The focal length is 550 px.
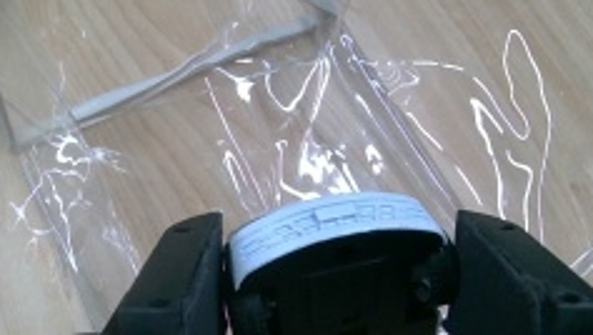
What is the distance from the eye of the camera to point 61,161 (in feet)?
0.90

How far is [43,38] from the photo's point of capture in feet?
0.99

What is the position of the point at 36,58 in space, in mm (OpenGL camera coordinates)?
(-140, 58, -297)

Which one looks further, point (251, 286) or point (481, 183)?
point (481, 183)

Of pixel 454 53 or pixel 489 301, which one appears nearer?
pixel 489 301

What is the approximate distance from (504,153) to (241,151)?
150 mm

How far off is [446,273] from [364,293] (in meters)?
0.01

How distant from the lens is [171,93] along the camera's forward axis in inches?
11.56

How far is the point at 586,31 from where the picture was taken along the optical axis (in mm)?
362

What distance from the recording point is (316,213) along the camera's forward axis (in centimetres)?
9.5

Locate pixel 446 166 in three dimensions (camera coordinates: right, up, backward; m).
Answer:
(0.083, 0.000, -0.303)

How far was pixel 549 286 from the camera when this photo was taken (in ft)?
0.24

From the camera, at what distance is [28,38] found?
0.989ft

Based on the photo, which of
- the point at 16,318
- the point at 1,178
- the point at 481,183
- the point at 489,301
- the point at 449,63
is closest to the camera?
the point at 489,301

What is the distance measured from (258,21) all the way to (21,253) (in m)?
0.18

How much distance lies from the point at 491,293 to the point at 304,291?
30 mm

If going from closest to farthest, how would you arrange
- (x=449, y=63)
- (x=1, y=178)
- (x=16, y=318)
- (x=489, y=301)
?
(x=489, y=301) → (x=16, y=318) → (x=1, y=178) → (x=449, y=63)

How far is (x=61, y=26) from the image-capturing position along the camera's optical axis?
30.8cm

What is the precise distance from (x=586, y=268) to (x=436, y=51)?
151 millimetres

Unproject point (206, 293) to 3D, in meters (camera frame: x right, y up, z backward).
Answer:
(-0.014, -0.019, -0.081)

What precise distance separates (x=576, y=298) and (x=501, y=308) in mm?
12

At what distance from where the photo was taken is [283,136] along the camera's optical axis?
0.29 meters

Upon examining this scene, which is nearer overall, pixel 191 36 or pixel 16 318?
pixel 16 318
